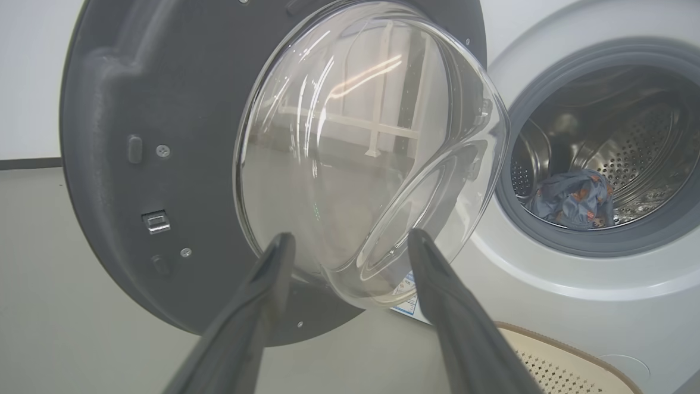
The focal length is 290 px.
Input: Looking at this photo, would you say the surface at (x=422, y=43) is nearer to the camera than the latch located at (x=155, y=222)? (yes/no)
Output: no
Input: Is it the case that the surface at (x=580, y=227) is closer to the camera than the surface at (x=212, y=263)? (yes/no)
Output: no
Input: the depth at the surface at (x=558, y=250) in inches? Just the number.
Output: 19.1
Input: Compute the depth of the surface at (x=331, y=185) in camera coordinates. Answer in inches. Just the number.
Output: 8.4
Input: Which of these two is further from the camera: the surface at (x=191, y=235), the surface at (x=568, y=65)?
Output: surface at (x=568, y=65)
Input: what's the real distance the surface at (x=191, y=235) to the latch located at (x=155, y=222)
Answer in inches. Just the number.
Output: 1.0
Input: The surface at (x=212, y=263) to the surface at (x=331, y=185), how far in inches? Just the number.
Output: 4.2
